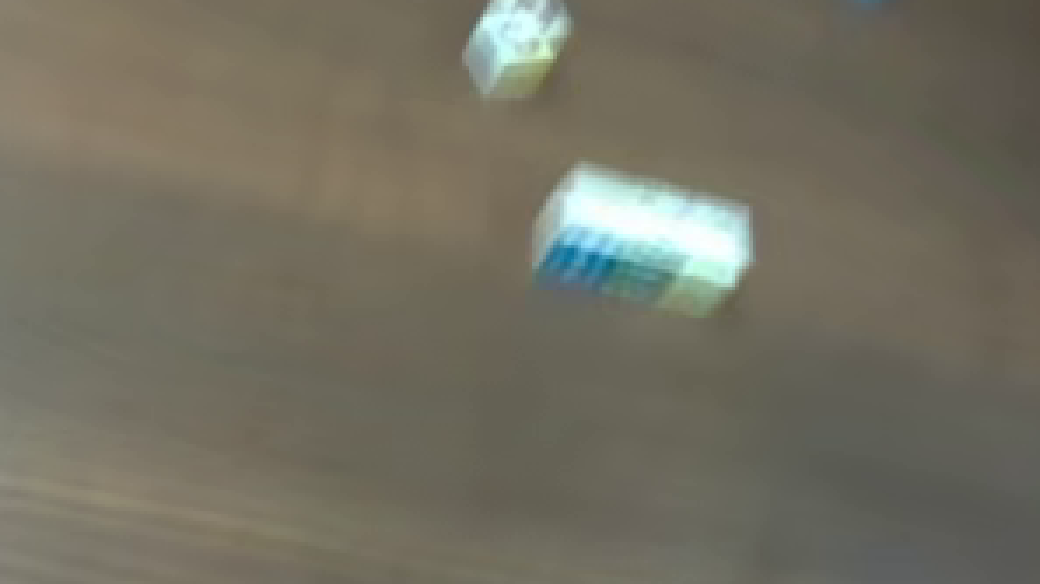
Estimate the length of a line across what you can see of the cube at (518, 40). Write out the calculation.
True span: about 4.3 cm
Edge pixels: (480, 19), (556, 62)
Span in the image = sqrt((556 - 480)^2 + (62 - 19)^2) = 87 px
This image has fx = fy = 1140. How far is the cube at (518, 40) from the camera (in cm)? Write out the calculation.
Depth = focal length * true span / span in the image = 1140 * 4.3 / 87 = 56.3 cm
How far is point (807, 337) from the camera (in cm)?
54.2
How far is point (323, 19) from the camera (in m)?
0.55
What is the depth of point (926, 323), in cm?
57.1
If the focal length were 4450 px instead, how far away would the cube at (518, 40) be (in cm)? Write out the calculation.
Depth = focal length * true span / span in the image = 4450 * 4.3 / 87 = 219.9 cm
